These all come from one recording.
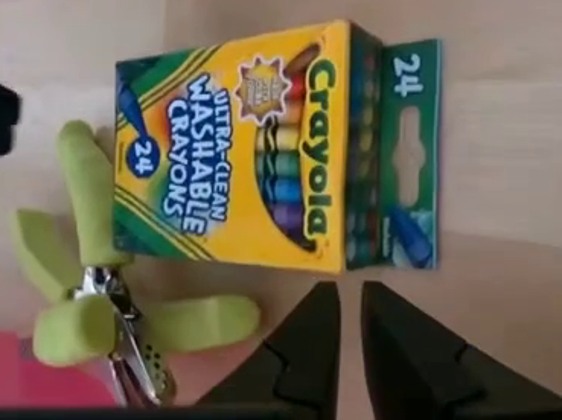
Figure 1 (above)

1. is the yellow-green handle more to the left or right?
left
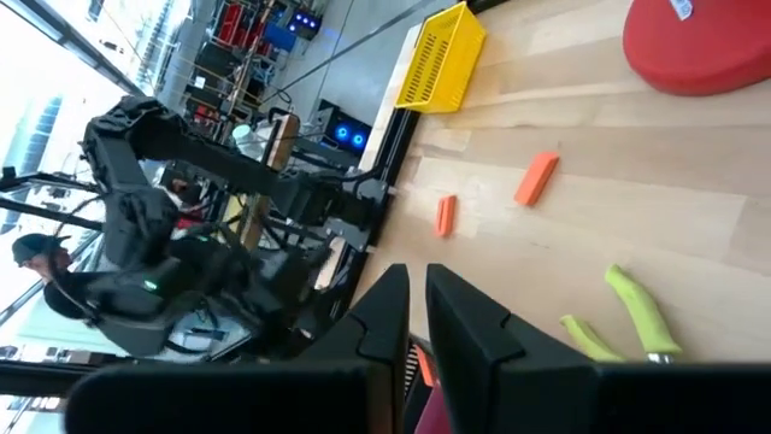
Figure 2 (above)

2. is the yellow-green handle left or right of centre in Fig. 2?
right
